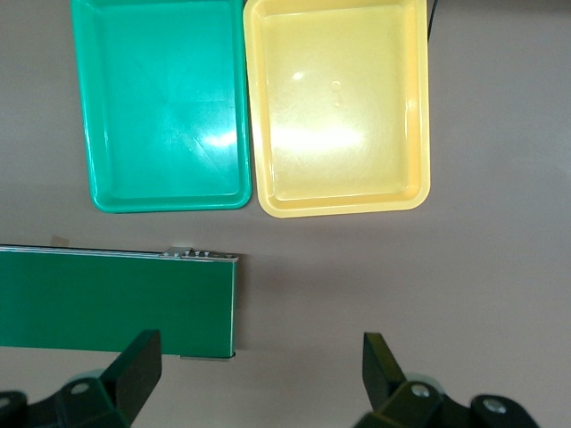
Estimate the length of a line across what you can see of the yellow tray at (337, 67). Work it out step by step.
True span ≈ 26.3 cm
Opposite edges: (252, 109), (427, 105)
Apparent span = √((427 - 252)² + (109 - 105)²) = 175 px
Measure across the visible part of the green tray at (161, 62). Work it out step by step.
True span ≈ 25.1 cm
Opposite edges: (82, 107), (246, 100)
Apparent span = √((246 - 82)² + (107 - 100)²) = 164 px
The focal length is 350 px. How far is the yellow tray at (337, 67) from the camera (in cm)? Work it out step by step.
Distance from the camera = focal length · true span / apparent span = 350 · 26.3 / 175 = 52.6 cm
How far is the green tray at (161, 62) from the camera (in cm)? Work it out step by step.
Distance from the camera = focal length · true span / apparent span = 350 · 25.1 / 164 = 53.6 cm
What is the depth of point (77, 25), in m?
0.51
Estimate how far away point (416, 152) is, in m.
0.53
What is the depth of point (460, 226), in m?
0.56
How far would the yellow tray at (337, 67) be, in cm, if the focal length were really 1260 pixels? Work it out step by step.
Distance from the camera = focal length · true span / apparent span = 1260 · 26.3 / 175 = 189.4 cm
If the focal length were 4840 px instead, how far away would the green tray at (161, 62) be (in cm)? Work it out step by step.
Distance from the camera = focal length · true span / apparent span = 4840 · 25.1 / 164 = 740.8 cm
